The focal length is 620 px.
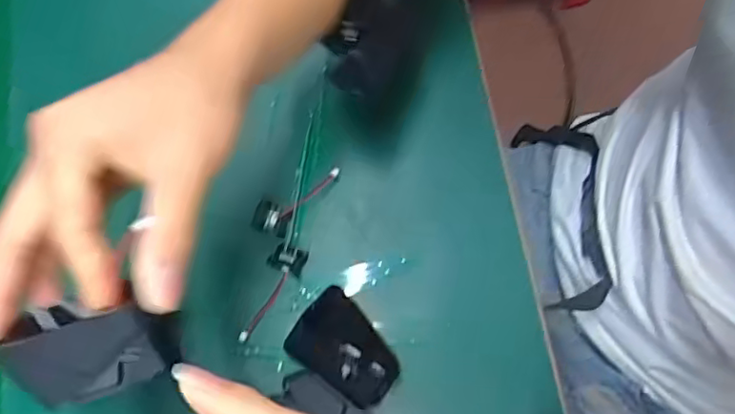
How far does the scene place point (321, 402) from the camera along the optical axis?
35.1cm

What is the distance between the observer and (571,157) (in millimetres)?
541

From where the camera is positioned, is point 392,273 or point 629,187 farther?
point 629,187

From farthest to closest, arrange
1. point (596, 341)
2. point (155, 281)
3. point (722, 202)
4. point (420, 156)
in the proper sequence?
point (596, 341) → point (420, 156) → point (722, 202) → point (155, 281)

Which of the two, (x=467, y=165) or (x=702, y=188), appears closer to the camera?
(x=702, y=188)

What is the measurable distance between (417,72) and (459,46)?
0.110 feet

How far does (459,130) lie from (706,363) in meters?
0.243

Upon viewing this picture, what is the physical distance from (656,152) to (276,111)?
272mm

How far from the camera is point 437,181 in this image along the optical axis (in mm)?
439

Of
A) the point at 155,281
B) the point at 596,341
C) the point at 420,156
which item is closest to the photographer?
the point at 155,281

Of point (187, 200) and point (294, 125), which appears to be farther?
point (294, 125)

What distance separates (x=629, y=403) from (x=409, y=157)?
26.2cm

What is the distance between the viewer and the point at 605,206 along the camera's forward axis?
46.5 cm

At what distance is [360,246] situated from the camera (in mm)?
408

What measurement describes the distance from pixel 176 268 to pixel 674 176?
30.8 cm

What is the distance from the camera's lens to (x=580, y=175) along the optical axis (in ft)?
1.716

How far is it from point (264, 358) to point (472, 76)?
0.237 metres

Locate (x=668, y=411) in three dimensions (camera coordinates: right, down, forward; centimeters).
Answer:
(23.7, 16.1, 48.1)

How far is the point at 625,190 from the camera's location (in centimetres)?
44.9

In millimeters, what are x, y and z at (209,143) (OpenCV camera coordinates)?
(-68, -27, 263)

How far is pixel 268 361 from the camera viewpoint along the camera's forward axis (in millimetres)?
387

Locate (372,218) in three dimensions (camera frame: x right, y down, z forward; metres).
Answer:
(0.003, 0.008, 0.420)

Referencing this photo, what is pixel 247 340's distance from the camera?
38.8cm
